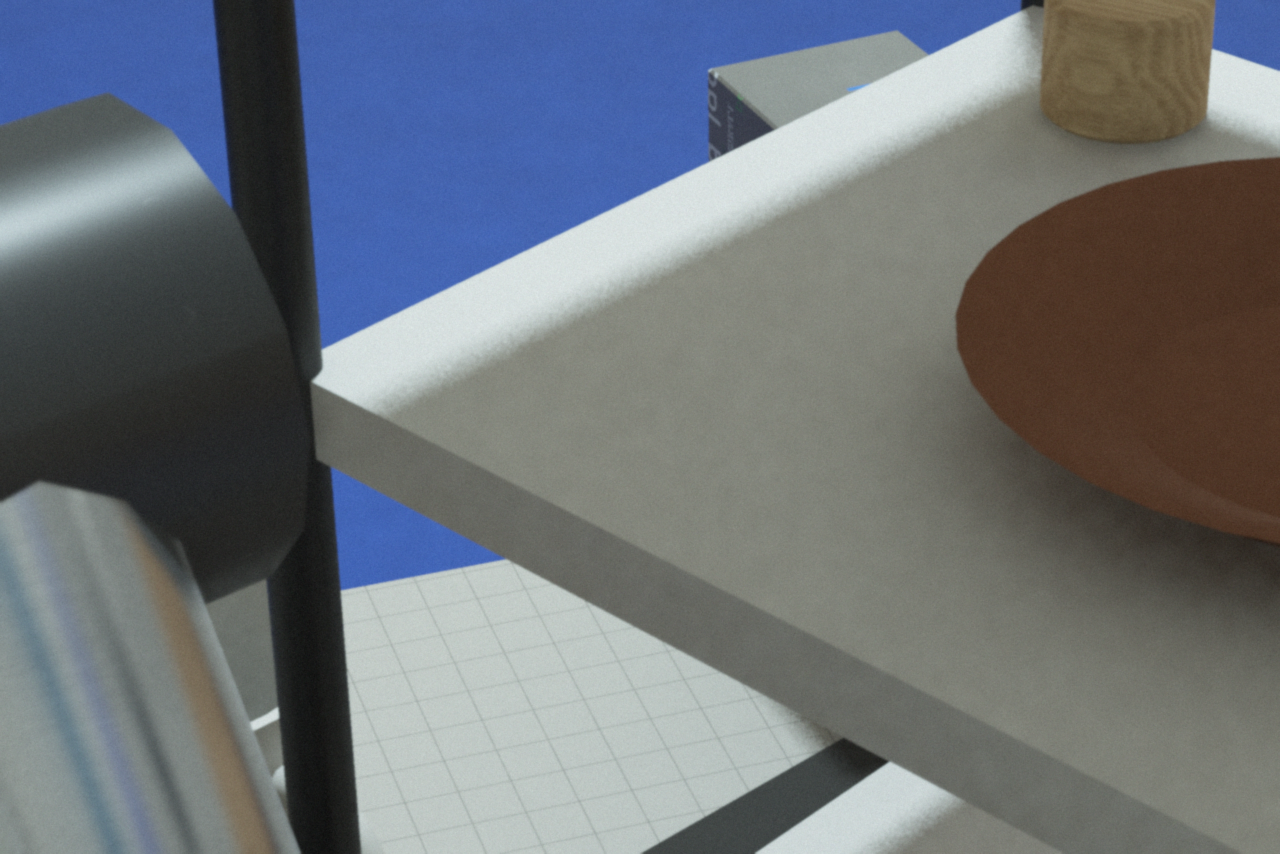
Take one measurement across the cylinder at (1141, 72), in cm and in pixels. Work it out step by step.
Actual span ~ 3.6 cm
Opposite edges: (1041, 72), (1209, 72)
Span in the image = 1209 - 1041 = 168 px
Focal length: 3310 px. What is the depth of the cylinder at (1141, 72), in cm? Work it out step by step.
Depth = focal length * actual span / span in the image = 3310 * 3.6 / 168 = 70.9 cm
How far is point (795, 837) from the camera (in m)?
0.822
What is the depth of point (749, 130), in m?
0.876
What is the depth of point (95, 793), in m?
0.394
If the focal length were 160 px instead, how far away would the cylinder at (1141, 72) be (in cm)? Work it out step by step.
Depth = focal length * actual span / span in the image = 160 * 3.6 / 168 = 3.4 cm
